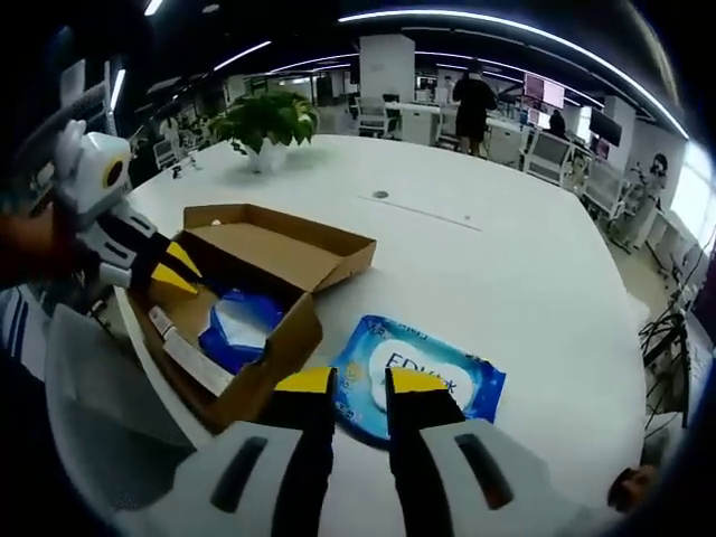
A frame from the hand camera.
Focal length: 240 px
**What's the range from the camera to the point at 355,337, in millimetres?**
236 mm.

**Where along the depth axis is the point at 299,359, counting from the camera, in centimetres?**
Roughly 23.5 cm.

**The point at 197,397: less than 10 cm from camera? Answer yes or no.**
No

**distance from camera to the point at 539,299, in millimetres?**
I'd estimate 303 mm.

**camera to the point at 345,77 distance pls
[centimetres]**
The camera is 455.6 cm from the point at 345,77.

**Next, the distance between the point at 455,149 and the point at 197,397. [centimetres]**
About 333.5 cm apart.

